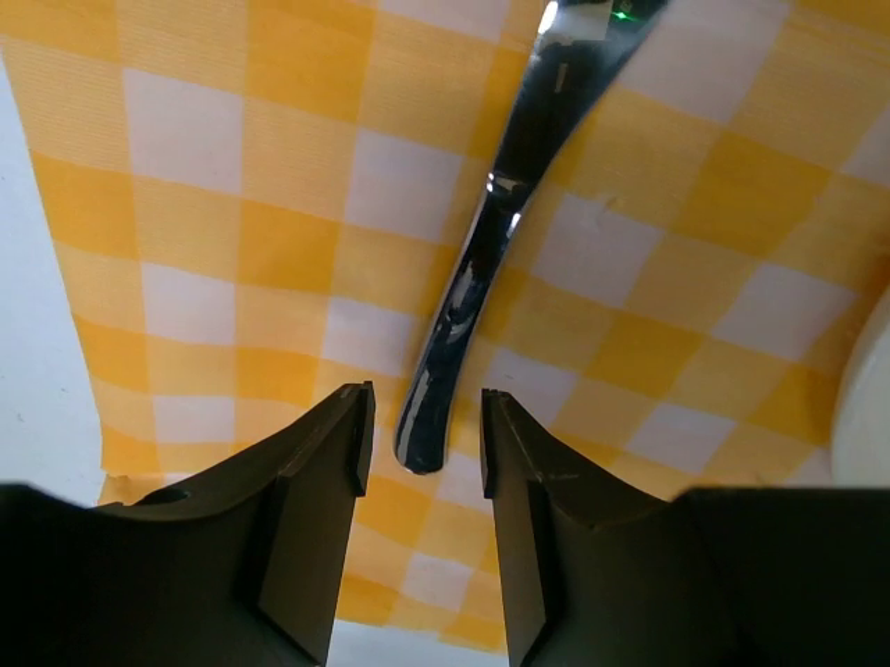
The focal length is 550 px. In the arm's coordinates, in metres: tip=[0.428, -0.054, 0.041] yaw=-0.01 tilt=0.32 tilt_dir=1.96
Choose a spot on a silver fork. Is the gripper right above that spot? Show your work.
Silver fork: pixel (588, 38)
Going straight down, the gripper lands at: (433, 358)
Gap right in the picture ≈ 0.032 m
Gap up in the picture ≈ 0.086 m
Picture right, in the arm's axes = (cos(yaw), sin(yaw)) = (cos(-0.01), sin(-0.01)) = (1.000, -0.010)
Picture up, in the arm's axes = (-sin(yaw), cos(yaw)) = (0.010, 1.000)
Move = gap right × picture right + gap up × picture up = 0.032 × (1.000, -0.010) + 0.086 × (0.010, 1.000) = (0.033, 0.086) m
New position = tip + move = (0.428, -0.054) + (0.033, 0.086) = (0.461, 0.032) m
Length of the move = √(0.033² + 0.086²) = 0.092 m
Lined up (within 0.02 m)? 0.092 ≥ 0.02, so no
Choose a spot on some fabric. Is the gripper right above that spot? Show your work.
Fabric: pixel (260, 170)
Going straight down, the gripper lands at: (433, 358)
Gap right in the picture ≈ -0.042 m
Gap up in the picture ≈ 0.057 m
Picture right, in the arm's axes = (cos(yaw), sin(yaw)) = (cos(-0.01), sin(-0.01)) = (1.000, -0.010)
Picture up, in the arm's axes = (-sin(yaw), cos(yaw)) = (0.010, 1.000)
Move = gap right × picture right + gap up × picture up = -0.042 × (1.000, -0.010) + 0.057 × (0.010, 1.000) = (-0.041, 0.057) m
New position = tip + move = (0.428, -0.054) + (-0.041, 0.057) = (0.387, 0.003) m
Length of the move = √((-0.041)² + 0.057²) = 0.070 m
Lined up (within 0.02 m)? 0.070 ≥ 0.02, so no
